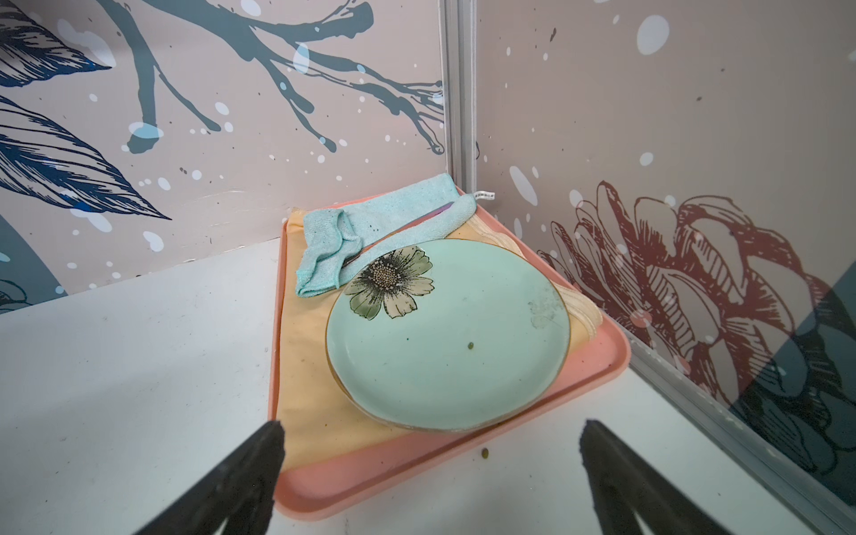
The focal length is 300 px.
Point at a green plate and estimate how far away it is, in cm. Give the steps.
Position in the image: (444, 339)
Endpoints: (354, 399), (549, 280)
Size in pixels = √((549 - 354)² + (399 - 280)²) = 228 px
True size ≈ 18.6 cm
Distance from the camera = focal length · true size / size in pixels = 300 · 18.6 / 228 = 24.5 cm
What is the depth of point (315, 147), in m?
0.44
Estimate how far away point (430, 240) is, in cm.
35.6
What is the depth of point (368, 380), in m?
0.21
